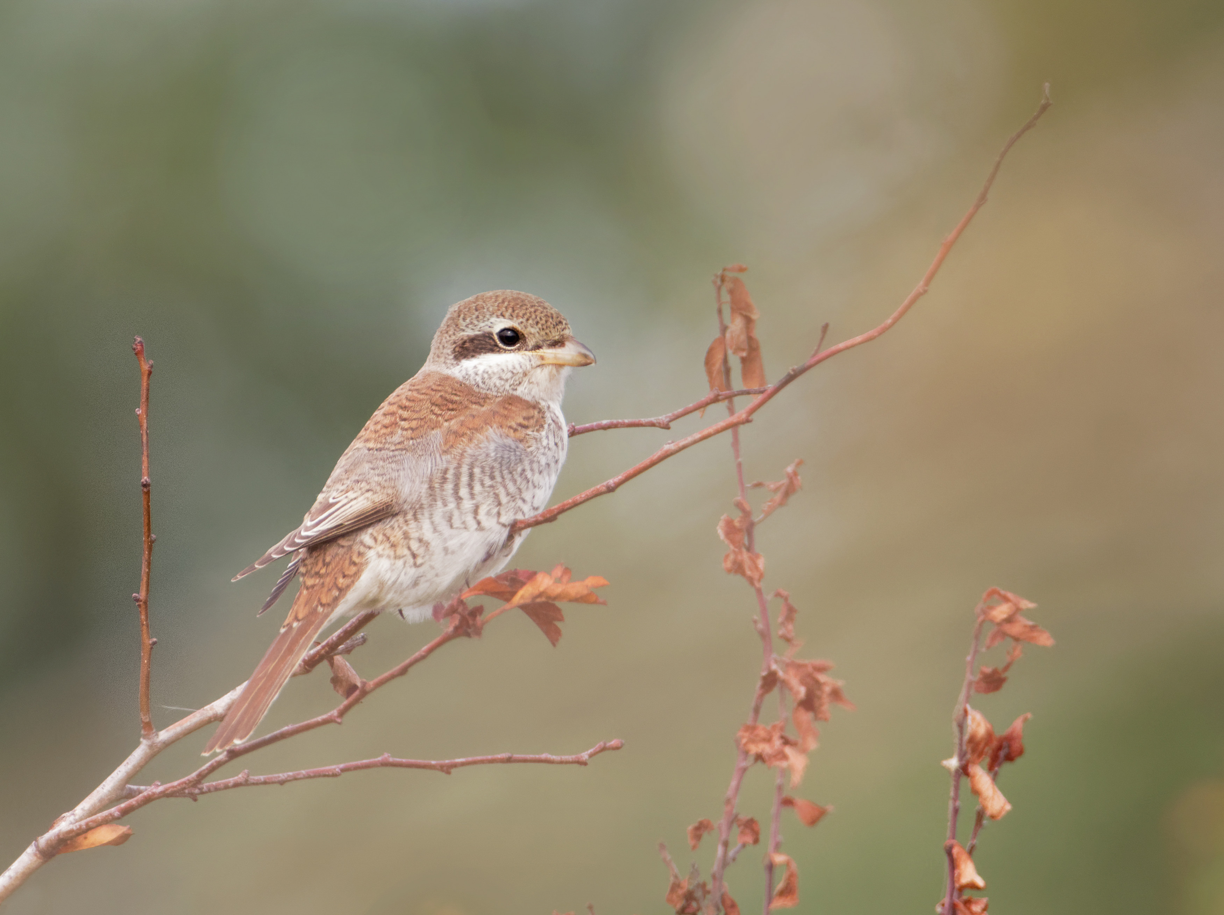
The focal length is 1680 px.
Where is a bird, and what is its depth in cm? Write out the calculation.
Pixel: (425, 484)
Edge pixels: (208, 753), (561, 316)
Apparent size = √((561 − 208)² + (753 − 316)²) = 562 px
Actual size ≈ 18.2 cm
Distance = focal length × actual size / apparent size = 1680 × 18.2 / 562 = 54.4 cm
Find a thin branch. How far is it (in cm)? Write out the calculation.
Pixel: (797, 369)
Edge pixels: (514, 531), (1047, 105)
Apparent size = √((1047 − 514)² + (531 − 105)²) = 682 px
Actual size ≈ 18.0 cm
Distance = focal length × actual size / apparent size = 1680 × 18.0 / 682 = 44.3 cm
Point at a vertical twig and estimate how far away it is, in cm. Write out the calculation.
Pixel: (147, 538)
Edge pixels: (140, 340), (147, 736)
Apparent size = √((147 − 140)² + (736 − 340)²) = 396 px
Actual size ≈ 10.5 cm
Distance = focal length × actual size / apparent size = 1680 × 10.5 / 396 = 44.5 cm
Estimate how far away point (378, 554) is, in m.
0.53
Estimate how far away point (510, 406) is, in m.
0.57
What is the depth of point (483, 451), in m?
0.55
